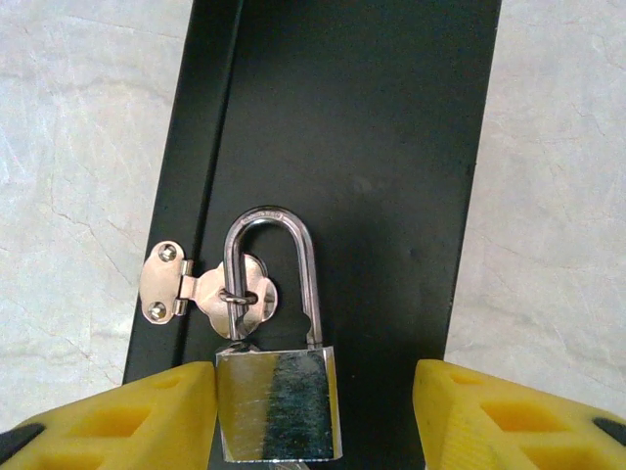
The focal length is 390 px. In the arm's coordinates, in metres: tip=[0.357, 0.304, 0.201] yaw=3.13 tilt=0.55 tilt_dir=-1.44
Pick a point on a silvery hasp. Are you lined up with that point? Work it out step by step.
Silvery hasp: at (166, 284)
Where the gripper would land: (314, 381)
Error right in the picture ≈ -0.040 m
Error up in the picture ≈ 0.024 m
Picture right, in the arm's axes = (cos(yaw), sin(yaw)) = (cos(3.13), sin(3.13)) = (-1.000, 0.012)
Picture up, in the arm's axes = (-sin(yaw), cos(yaw)) = (-0.012, -1.000)
Move = error right * picture right + error up * picture up = -0.040 * (-1.000, 0.012) + 0.024 * (-0.012, -1.000) = (0.040, -0.024) m
New position = tip + move = (0.357, 0.304) + (0.040, -0.024) = (0.397, 0.280) m
Length of the move = sqrt(0.040^2 + (-0.024)^2) = 0.047 m
Lined up (within 0.02 m)? 0.047 >= 0.02, so no
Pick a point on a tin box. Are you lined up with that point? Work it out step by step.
Tin box: at (372, 147)
Where the gripper would land: (314, 381)
Error right in the picture ≈ 0.016 m
Error up in the picture ≈ 0.061 m
Picture right, in the arm's axes = (cos(yaw), sin(yaw)) = (cos(3.13), sin(3.13)) = (-1.000, 0.012)
Picture up, in the arm's axes = (-sin(yaw), cos(yaw)) = (-0.012, -1.000)
Move = error right * picture right + error up * picture up = 0.016 * (-1.000, 0.012) + 0.061 * (-0.012, -1.000) = (-0.017, -0.061) m
New position = tip + move = (0.357, 0.304) + (-0.017, -0.061) = (0.340, 0.243) m
Length of the move = sqrt((-0.017)^2 + (-0.061)^2) = 0.063 m
Lined up (within 0.02 m)? 0.063 >= 0.02, so no
